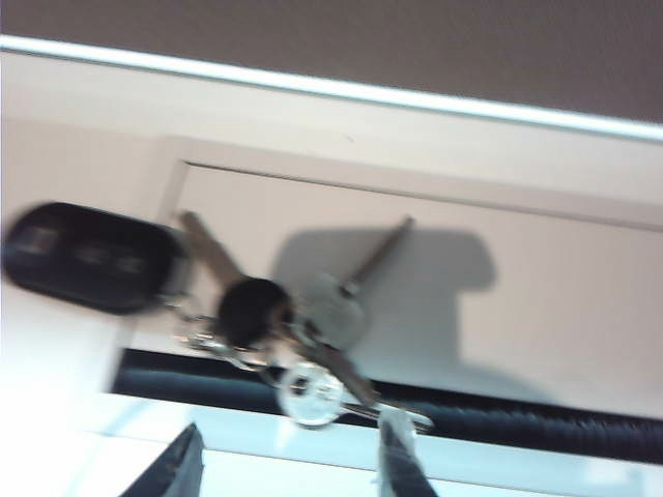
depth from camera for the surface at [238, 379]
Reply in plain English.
In this image, the depth of the surface at [238, 379] is roughly 17.2 centimetres.

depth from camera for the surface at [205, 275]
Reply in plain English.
In this image, the depth of the surface at [205, 275] is roughly 18.6 centimetres.

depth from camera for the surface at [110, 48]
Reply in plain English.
In this image, the depth of the surface at [110, 48] is roughly 19.8 centimetres.

